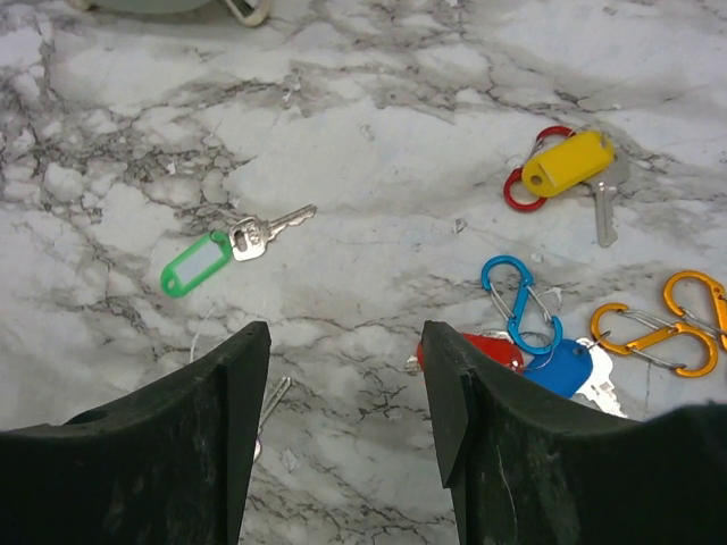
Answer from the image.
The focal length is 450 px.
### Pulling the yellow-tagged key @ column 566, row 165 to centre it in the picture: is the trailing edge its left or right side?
right

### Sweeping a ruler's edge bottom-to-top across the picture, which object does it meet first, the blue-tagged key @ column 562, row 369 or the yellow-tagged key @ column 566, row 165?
the blue-tagged key

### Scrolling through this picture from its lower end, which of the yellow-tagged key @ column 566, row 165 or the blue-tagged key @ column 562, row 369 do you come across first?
the blue-tagged key

